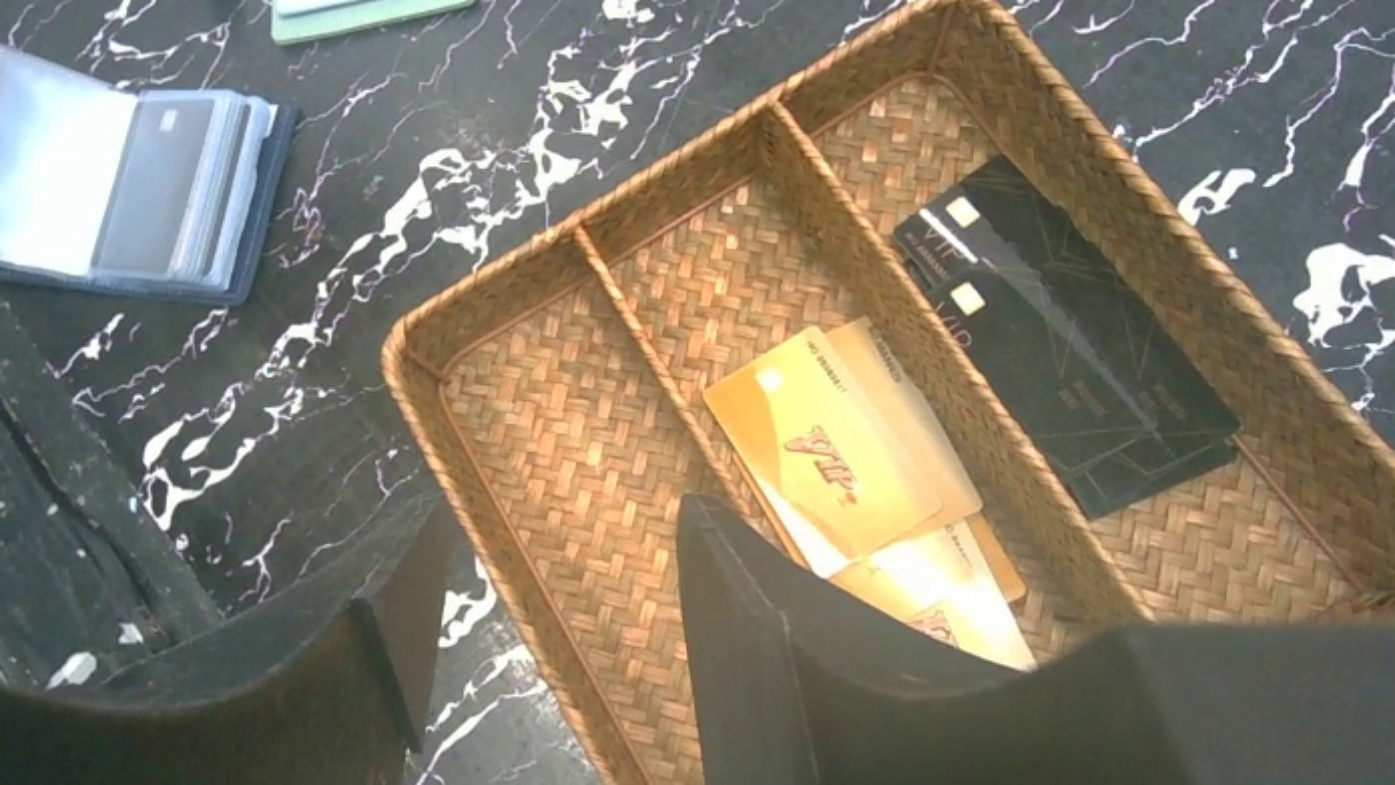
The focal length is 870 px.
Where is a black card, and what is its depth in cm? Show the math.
Location: (1066, 362)
Edge pixels: (954, 187), (1173, 485)
Size in pixels = √((1173 − 954)² + (485 − 187)²) = 370 px
True size ≈ 13.5 cm
Distance = focal length × true size / size in pixels = 870 × 13.5 / 370 = 31.7 cm
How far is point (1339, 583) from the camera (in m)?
0.29
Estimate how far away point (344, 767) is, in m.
0.08
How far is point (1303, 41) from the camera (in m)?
0.34
